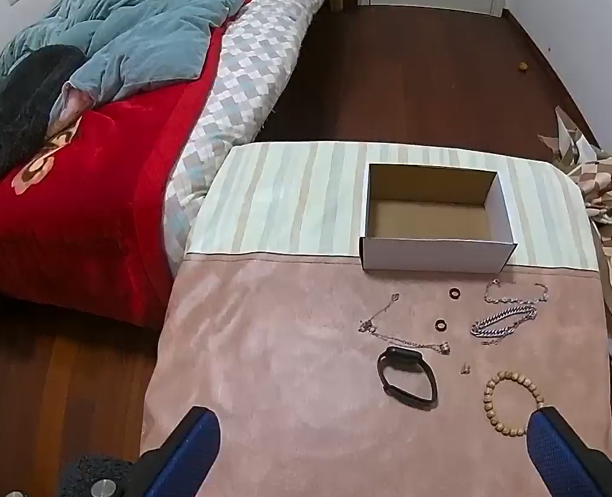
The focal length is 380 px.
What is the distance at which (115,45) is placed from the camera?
28.92 inches

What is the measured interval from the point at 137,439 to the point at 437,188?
2.845 ft

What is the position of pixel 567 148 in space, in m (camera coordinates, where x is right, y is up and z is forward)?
(0.700, 0.306, 0.827)

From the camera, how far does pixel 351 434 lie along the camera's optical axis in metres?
0.350

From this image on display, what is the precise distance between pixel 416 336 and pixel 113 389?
83.5 centimetres

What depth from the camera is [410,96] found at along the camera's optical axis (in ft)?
4.525

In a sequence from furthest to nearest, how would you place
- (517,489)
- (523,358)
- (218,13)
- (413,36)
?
(413,36), (218,13), (523,358), (517,489)

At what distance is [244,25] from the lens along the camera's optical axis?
0.864 metres

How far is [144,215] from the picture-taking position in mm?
531

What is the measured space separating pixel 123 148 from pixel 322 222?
386 mm

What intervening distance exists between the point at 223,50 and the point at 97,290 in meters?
0.590

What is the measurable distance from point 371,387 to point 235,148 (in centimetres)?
45.6

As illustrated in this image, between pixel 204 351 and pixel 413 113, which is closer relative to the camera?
pixel 204 351

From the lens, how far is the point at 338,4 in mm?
1974

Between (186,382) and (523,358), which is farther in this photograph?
(186,382)

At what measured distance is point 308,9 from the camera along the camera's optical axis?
3.533ft

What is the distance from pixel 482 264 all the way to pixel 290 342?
247 millimetres

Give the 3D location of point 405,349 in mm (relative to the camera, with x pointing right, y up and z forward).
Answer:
(108, -110, 389)

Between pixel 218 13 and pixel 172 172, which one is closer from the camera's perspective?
pixel 172 172

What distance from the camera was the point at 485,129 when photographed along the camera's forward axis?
1.231 meters

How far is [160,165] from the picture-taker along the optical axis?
551 millimetres

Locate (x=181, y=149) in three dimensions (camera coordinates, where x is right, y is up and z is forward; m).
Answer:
(-0.209, 0.167, 0.586)

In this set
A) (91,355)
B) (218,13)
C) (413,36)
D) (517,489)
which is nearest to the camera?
(517,489)
